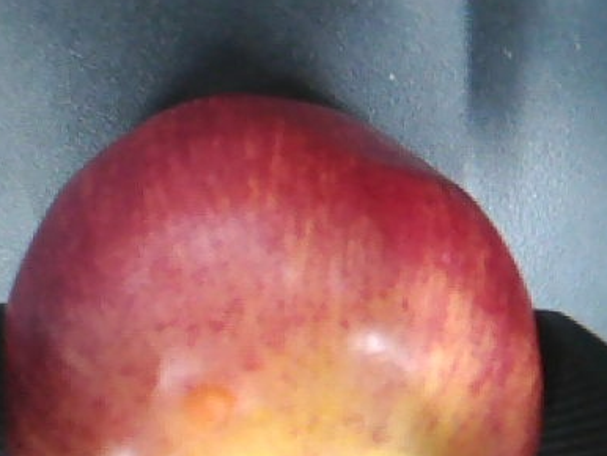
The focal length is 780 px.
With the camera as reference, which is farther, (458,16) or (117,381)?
(458,16)

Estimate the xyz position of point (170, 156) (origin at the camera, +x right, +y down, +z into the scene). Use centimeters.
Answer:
(-1.9, -1.0, 10.9)

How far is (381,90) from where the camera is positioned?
0.496ft

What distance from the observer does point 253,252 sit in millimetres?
101

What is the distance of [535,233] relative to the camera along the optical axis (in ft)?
0.545

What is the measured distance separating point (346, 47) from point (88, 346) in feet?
0.248

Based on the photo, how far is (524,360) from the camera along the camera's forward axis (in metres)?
0.104

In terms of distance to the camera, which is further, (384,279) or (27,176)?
(27,176)

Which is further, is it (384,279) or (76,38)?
(76,38)

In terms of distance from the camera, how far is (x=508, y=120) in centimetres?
15.6

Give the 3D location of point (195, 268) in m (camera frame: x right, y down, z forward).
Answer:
(-0.014, 0.005, 0.102)

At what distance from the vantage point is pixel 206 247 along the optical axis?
102 mm

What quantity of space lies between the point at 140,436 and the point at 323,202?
3.8 cm

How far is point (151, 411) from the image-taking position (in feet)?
0.328

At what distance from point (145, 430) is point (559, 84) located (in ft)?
0.334

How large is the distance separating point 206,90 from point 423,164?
0.162ft

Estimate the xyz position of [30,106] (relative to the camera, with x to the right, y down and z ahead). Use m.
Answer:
(-0.052, -0.023, 0.146)

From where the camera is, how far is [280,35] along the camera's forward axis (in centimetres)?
14.5

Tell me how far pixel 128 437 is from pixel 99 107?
7.0 centimetres

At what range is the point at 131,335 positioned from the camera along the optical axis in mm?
101

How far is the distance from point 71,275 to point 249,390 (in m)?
0.029
